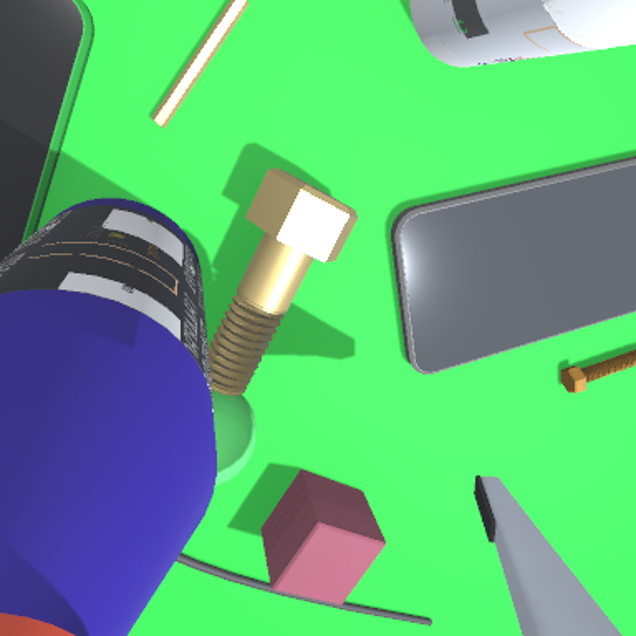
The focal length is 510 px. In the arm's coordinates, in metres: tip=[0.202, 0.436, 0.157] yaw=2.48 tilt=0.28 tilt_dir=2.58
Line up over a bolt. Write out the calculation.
Bolt: at (275, 272)
Where the gripper would land: (293, 397)
Error right in the picture ≈ -0.006 m
Error up in the picture ≈ 0.065 m
Picture right, in the arm's axes = (cos(yaw), sin(yaw)) = (cos(2.48), sin(2.48)) = (-0.789, 0.614)
Picture up, in the arm's axes = (-sin(yaw), cos(yaw)) = (-0.614, -0.789)
Move = error right * picture right + error up * picture up = -0.006 * (-0.789, 0.614) + 0.065 * (-0.614, -0.789) = (-0.035, -0.055) m
Goal = tip + move = (0.202, 0.436) + (-0.035, -0.055) = (0.167, 0.381) m
Length of the move = sqrt((-0.035)^2 + (-0.055)^2) = 0.065 m
Lined up before moving (within 0.02 m)? 0.065 >= 0.02, so no
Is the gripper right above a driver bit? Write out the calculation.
Driver bit: at (199, 62)
Where the gripper would land: (293, 397)
Error right in the picture ≈ -0.021 m
Error up in the picture ≈ 0.129 m
Picture right, in the arm's axes = (cos(yaw), sin(yaw)) = (cos(2.48), sin(2.48)) = (-0.789, 0.614)
Picture up, in the arm's axes = (-sin(yaw), cos(yaw)) = (-0.614, -0.789)
Move = error right * picture right + error up * picture up = -0.021 * (-0.789, 0.614) + 0.129 * (-0.614, -0.789) = (-0.063, -0.115) m
Goal = tip + move = (0.202, 0.436) + (-0.063, -0.115) = (0.139, 0.321) m
Length of the move = sqrt((-0.063)^2 + (-0.115)^2) = 0.131 m
Lined up (within 0.02 m)? 0.131 >= 0.02, so no
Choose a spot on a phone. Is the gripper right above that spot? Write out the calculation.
Phone: at (547, 255)
Where the gripper would land: (293, 397)
Error right in the picture ≈ 0.116 m
Error up in the picture ≈ 0.053 m
Picture right, in the arm's axes = (cos(yaw), sin(yaw)) = (cos(2.48), sin(2.48)) = (-0.789, 0.614)
Picture up, in the arm's axes = (-sin(yaw), cos(yaw)) = (-0.614, -0.789)
Move = error right * picture right + error up * picture up = 0.116 * (-0.789, 0.614) + 0.053 * (-0.614, -0.789) = (-0.124, 0.029) m
Goal = tip + move = (0.202, 0.436) + (-0.124, 0.029) = (0.078, 0.465) m
Length of the move = sqrt((-0.124)^2 + 0.029^2) = 0.127 m
Lined up (within 0.02 m)? 0.127 >= 0.02, so no
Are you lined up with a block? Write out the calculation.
Block: at (320, 539)
Where the gripper would land: (293, 397)
Error right in the picture ≈ 0.001 m
Error up in the picture ≈ -0.046 m
Picture right, in the arm's axes = (cos(yaw), sin(yaw)) = (cos(2.48), sin(2.48)) = (-0.789, 0.614)
Picture up, in the arm's axes = (-sin(yaw), cos(yaw)) = (-0.614, -0.789)
Move = error right * picture right + error up * picture up = 0.001 * (-0.789, 0.614) + (-0.046) * (-0.614, -0.789) = (0.027, 0.037) m
Goal = tip + move = (0.202, 0.436) + (0.027, 0.037) = (0.229, 0.473) m
Length of the move = sqrt(0.027^2 + 0.037^2) = 0.046 m
Lined up (within 0.02 m)? 0.046 >= 0.02, so no
